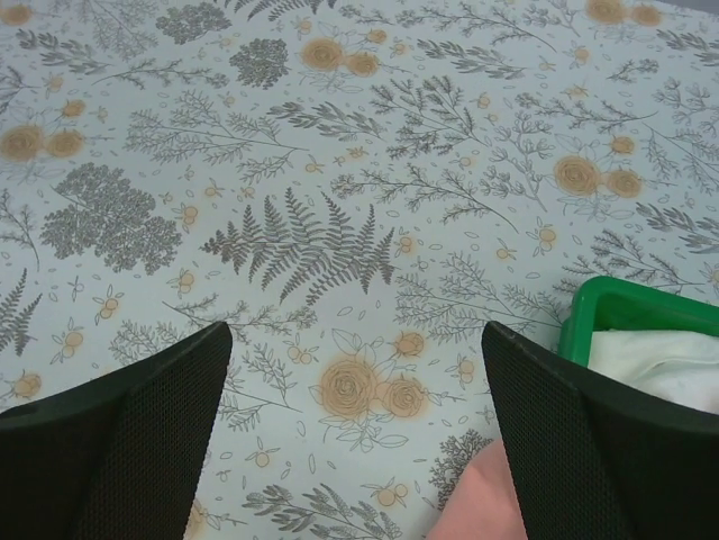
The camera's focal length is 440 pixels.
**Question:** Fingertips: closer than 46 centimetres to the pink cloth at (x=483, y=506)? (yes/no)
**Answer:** Yes

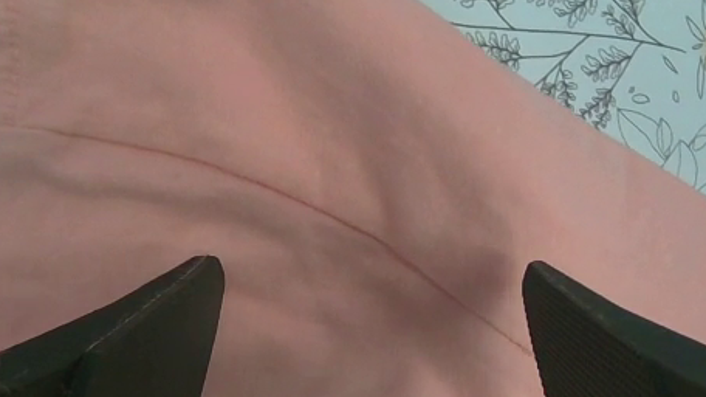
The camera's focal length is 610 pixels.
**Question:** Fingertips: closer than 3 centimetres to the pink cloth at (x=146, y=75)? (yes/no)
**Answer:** No

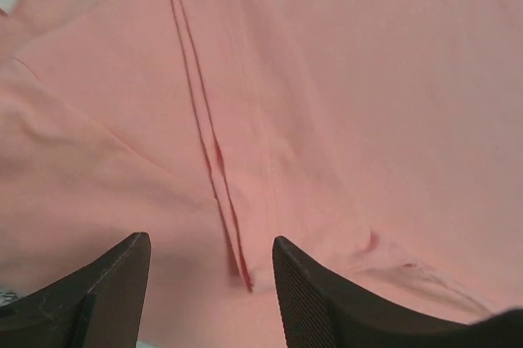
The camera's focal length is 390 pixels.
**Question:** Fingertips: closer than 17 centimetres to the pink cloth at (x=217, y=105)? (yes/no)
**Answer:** Yes

